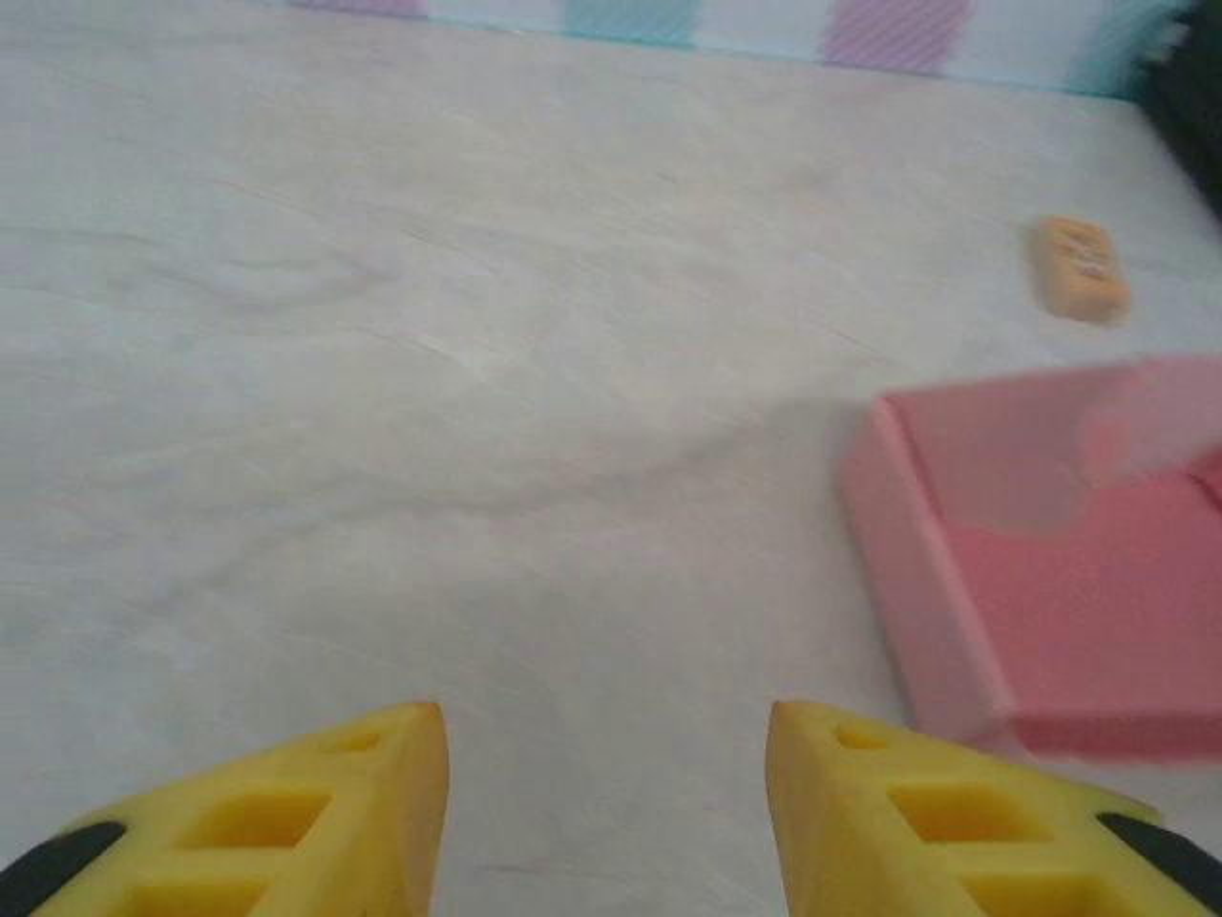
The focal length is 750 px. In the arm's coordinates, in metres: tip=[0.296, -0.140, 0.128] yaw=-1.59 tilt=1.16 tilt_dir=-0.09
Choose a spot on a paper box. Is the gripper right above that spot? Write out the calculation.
Paper box: pixel (1051, 574)
Where the gripper would land: (533, 909)
Offset right in the image ≈ 0.169 m
Offset up in the image ≈ 0.100 m
Image right, in the arm's axes = (cos(yaw), sin(yaw)) = (cos(-1.59), sin(-1.59)) = (-0.019, -1.000)
Image up, in the arm's axes = (-sin(yaw), cos(yaw)) = (1.000, -0.019)
Move = offset right × image right + offset up × image up = 0.169 × (-0.019, -1.000) + 0.100 × (1.000, -0.019) = (0.097, -0.171) m
Goal = tip + move = (0.296, -0.140) + (0.097, -0.171) = (0.393, -0.311) m
Length of the move = √(0.097² + (-0.171)²) = 0.197 m
Lined up (within 0.02 m)? 0.197 ≥ 0.02, so no
